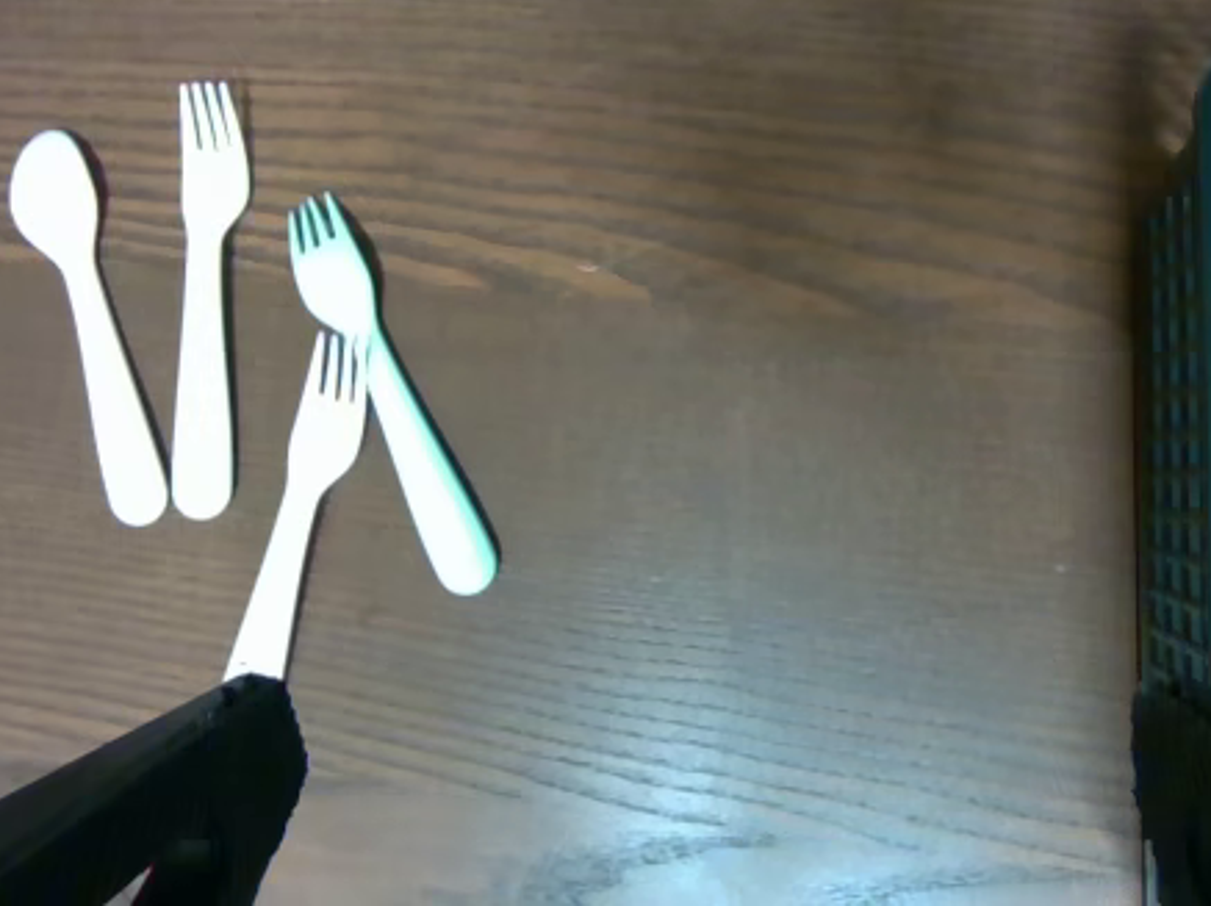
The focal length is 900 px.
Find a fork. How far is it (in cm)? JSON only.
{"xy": [214, 156], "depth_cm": 34.5}
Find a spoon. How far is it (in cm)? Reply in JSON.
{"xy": [54, 203], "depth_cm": 34.8}
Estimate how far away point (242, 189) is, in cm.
34.3
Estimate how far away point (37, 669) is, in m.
0.337
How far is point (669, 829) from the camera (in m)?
0.310
